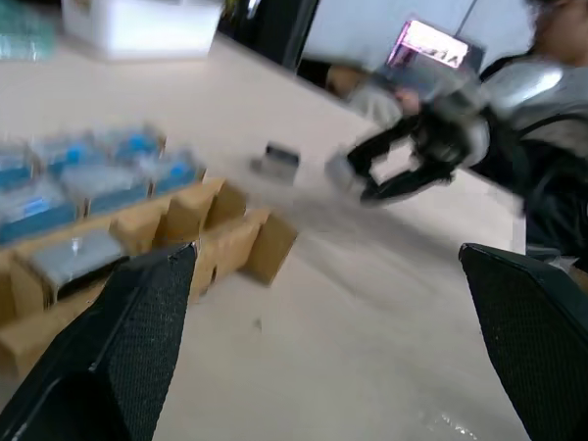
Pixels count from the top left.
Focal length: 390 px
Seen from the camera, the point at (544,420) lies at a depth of 7 centimeters.
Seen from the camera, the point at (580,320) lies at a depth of 6 centimeters.
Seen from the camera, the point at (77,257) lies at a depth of 19 centimeters.
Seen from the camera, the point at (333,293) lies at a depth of 30 centimeters.
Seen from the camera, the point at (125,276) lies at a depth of 7 centimeters.
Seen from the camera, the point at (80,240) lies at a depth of 19 centimeters.
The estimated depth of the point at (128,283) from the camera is 7 centimeters.
